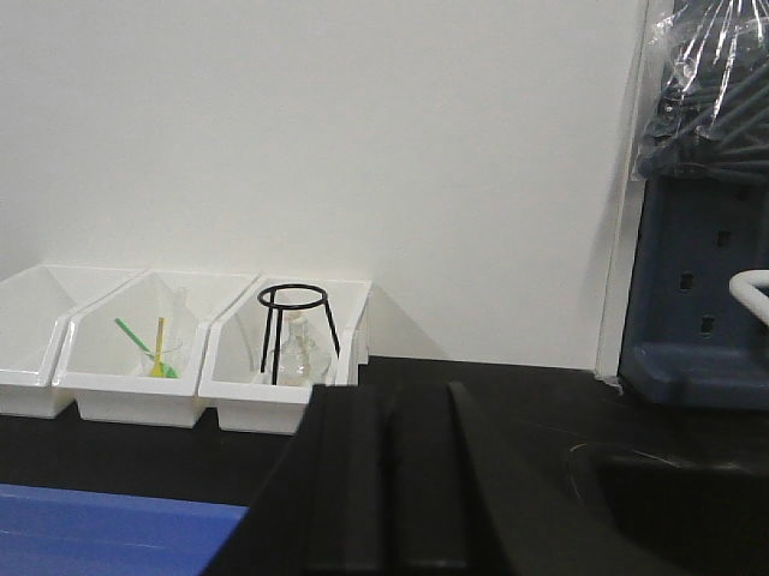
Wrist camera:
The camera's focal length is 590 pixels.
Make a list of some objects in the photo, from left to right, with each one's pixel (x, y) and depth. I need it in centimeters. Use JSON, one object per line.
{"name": "white plastic bin", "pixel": [37, 304], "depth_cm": 81.3}
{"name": "blue plastic panel", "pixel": [45, 532], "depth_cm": 49.1}
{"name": "white plastic bin", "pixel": [103, 370], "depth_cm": 69.5}
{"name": "white plastic bin", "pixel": [244, 399], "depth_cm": 61.0}
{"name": "black metal ring stand", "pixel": [266, 297], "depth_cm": 73.8}
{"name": "clear plastic bottle", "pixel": [302, 363], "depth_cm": 70.5}
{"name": "blue plastic panel", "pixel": [689, 341], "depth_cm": 76.3}
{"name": "clear plastic bag", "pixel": [710, 117], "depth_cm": 62.6}
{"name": "white curved tube", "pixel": [745, 286], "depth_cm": 57.4}

